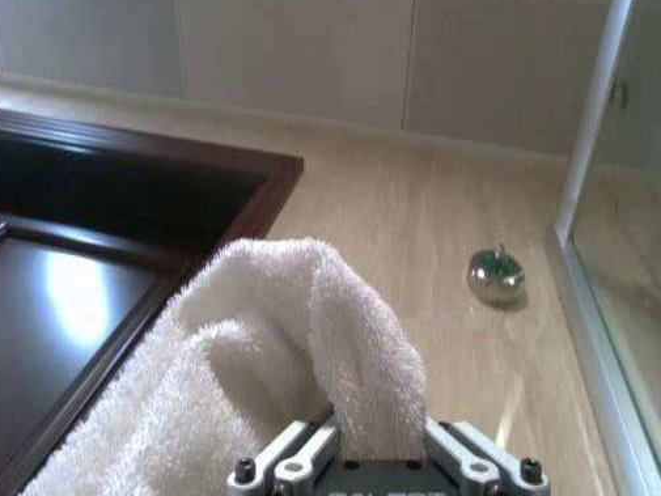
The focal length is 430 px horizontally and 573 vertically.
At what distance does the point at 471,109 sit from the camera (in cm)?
104.5

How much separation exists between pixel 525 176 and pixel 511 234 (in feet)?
0.802

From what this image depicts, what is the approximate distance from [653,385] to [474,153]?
0.677 meters

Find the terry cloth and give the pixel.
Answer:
[282, 346]

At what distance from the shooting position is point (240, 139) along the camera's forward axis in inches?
43.27

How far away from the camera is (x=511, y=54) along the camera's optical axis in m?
0.981

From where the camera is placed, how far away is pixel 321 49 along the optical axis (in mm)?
1087

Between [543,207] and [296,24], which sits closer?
[543,207]

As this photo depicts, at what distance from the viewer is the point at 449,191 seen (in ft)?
3.034

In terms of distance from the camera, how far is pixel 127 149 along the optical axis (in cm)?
98.4

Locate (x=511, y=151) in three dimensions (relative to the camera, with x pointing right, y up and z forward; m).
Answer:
(0.456, 0.182, 1.056)

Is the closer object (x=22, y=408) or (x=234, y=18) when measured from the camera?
(x=22, y=408)

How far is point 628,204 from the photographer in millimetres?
616

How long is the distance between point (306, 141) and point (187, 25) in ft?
1.306

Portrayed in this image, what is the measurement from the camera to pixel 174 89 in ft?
4.030

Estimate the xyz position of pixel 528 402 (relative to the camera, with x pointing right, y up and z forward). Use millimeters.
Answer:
(250, -147, 519)

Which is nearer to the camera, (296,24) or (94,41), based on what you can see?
(296,24)

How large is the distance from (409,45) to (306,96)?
28.1cm
